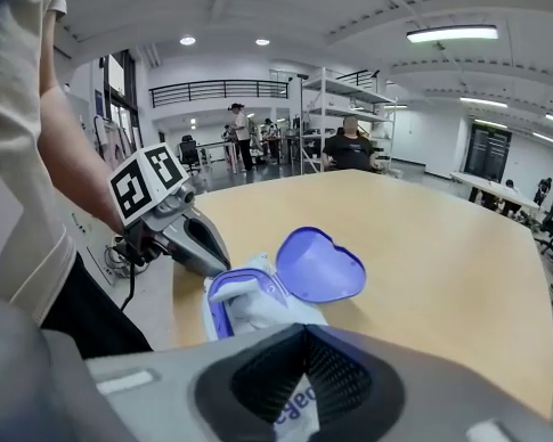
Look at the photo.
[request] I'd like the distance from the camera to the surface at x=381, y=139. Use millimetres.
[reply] 2841 mm
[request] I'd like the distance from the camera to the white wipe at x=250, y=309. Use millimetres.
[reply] 146 mm
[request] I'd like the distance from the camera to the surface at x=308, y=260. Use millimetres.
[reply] 181 mm
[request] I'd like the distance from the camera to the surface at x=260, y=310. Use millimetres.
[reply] 143 mm
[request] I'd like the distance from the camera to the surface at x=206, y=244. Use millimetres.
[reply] 268 mm
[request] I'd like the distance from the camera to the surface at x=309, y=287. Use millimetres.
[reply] 155 mm
